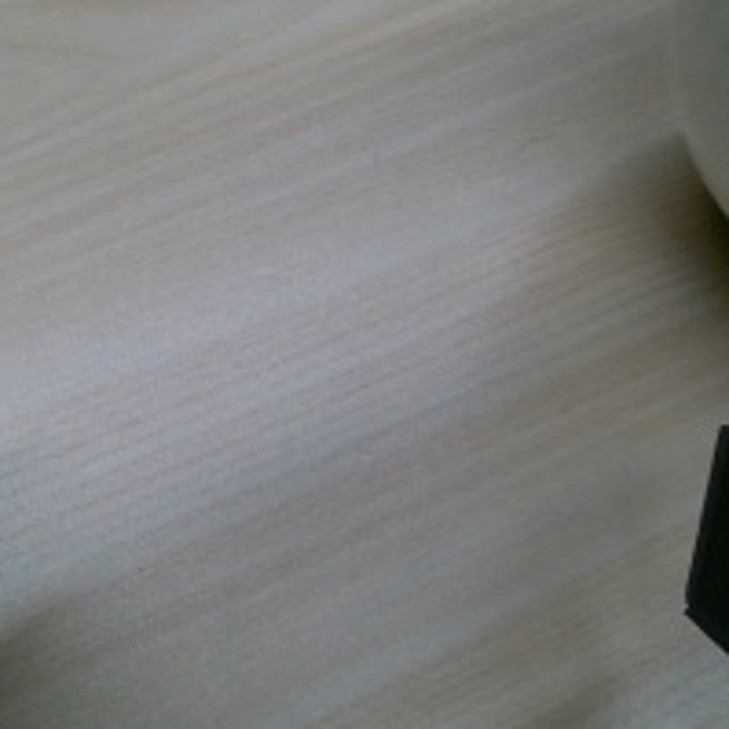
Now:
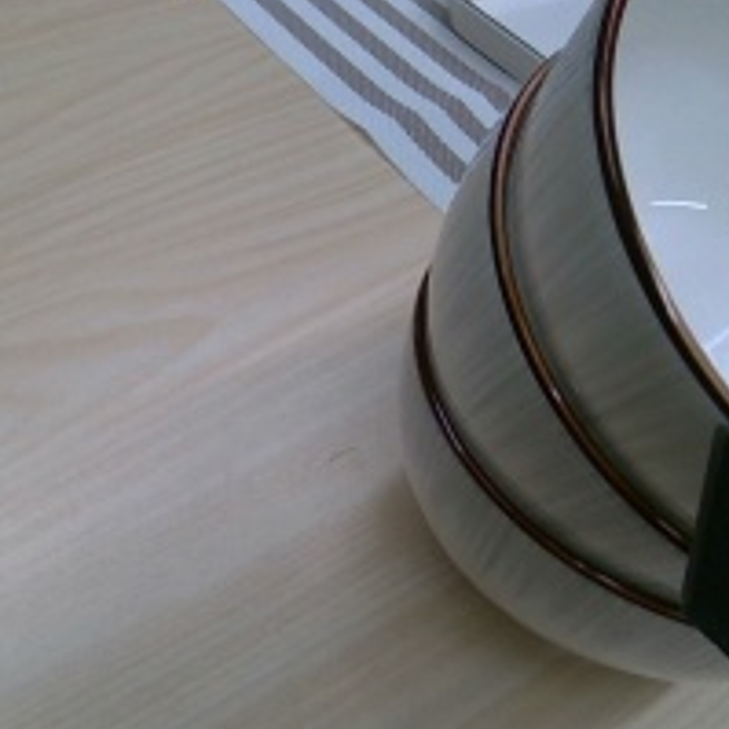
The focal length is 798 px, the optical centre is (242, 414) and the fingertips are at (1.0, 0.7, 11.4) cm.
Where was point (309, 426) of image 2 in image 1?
[491, 104]
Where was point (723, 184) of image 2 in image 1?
out of view
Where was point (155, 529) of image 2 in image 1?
[273, 213]
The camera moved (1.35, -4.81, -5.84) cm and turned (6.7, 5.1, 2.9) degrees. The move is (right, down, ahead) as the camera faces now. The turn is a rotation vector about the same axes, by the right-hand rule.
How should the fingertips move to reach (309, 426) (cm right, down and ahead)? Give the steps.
In image 1: (491, 104)
Lens distortion: small
Corrected for the turn = (491, 104) rotated by (-6.7, -5.1, -2.9) degrees = (395, 203)
Disparity in y = 203 - 426 = -223 px
Pixels from centre = 203 - 414 = -211 px
Depth = (focal length × move down - pixels from centre × move ahead) / disparity = (798 × (-4.81) - (-211) × (-5.84)) / (-223) = (-3838.38 - 1232.24) / (-223) = -5070.62 / (-223) = 22.7 cm
Right of the camera = (x - centre x) × depth / focal length = (309 - 242) × 22.7 / 798 = 1.9 cm
Down from the camera = (y - centre y) × depth / focal length = (426 - 414) × 22.7 / 798 = 0.3 cm
Offset = (right, down, depth) - fingertips = (1.9, 0.3, 22.7) - (1.0, 0.7, 11.4) = (0.9, -0.4, 11.3) cm
If I closed now, would that point be between the fingertips? no
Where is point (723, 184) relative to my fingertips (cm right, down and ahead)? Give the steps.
In image 1: out of view, so can't triangulate
Estimated depth ≈ 15.1 cm
Right of the camera = (x - centre x) × depth / focal length = (723 - 242) × 15.1 / 798 = 9.1 cm
Down from the camera = (y - centre y) × depth / focal length = (184 - 414) × 15.1 / 798 = -4.4 cm
Offset = (right, down, depth) - fingertips = (9.1, -4.4, 15.1) - (1.0, 0.7, 11.4) = (8.1, -5.1, 3.7) cm
If I closed now, would that point be between the fingertips? no
